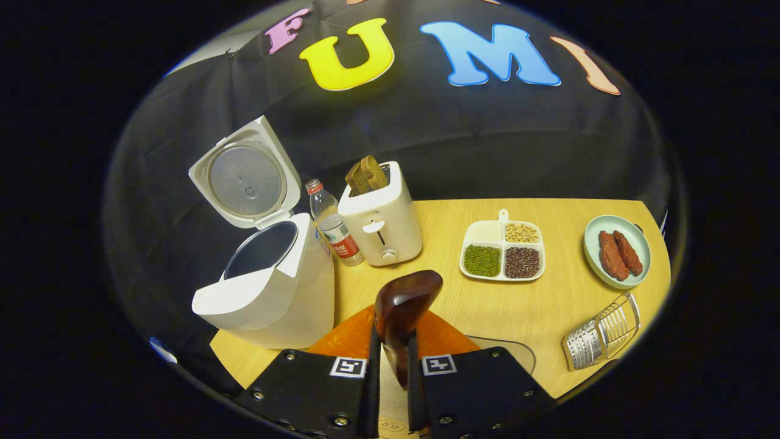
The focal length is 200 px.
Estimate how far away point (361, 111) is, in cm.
50.2
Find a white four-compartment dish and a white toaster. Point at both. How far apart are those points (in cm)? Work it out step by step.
White four-compartment dish: pixel (503, 250), depth ≈ 32.1 cm
White toaster: pixel (381, 219), depth ≈ 32.8 cm
Difference in the image plane ≈ 23.4 cm
Depth difference = 32.8 − 32.1 = 0.7 cm
Distance = √(difference in the image plane² + depth difference²) = √(23.4² + 0.7²) = 23.4 cm
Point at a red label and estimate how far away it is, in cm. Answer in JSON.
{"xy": [345, 247], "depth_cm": 40.4}
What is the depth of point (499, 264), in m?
0.301
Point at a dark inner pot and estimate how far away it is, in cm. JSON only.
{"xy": [262, 250], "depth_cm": 37.1}
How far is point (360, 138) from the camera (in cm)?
56.7
